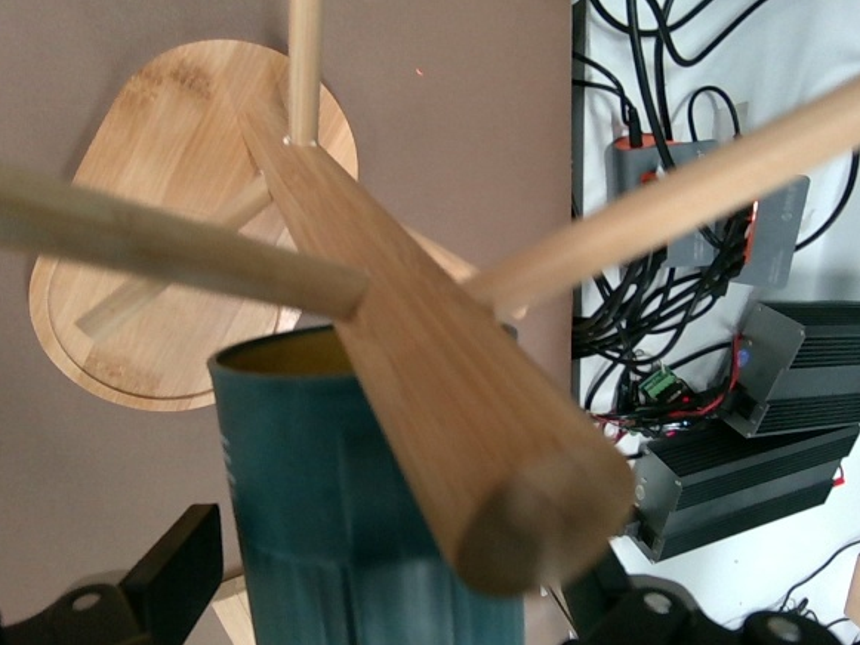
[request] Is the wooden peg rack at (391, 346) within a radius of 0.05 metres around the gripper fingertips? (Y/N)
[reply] N.
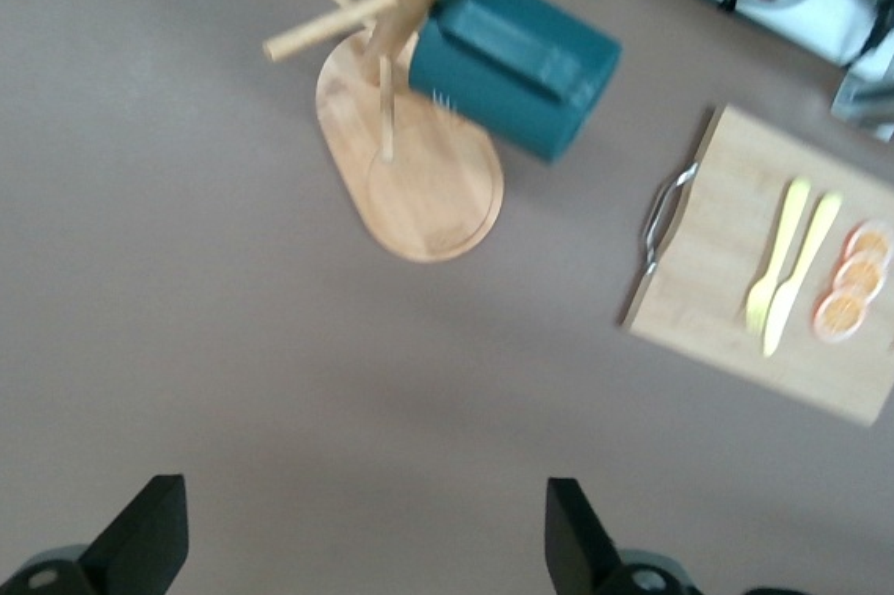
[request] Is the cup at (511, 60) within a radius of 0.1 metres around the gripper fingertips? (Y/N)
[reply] N.
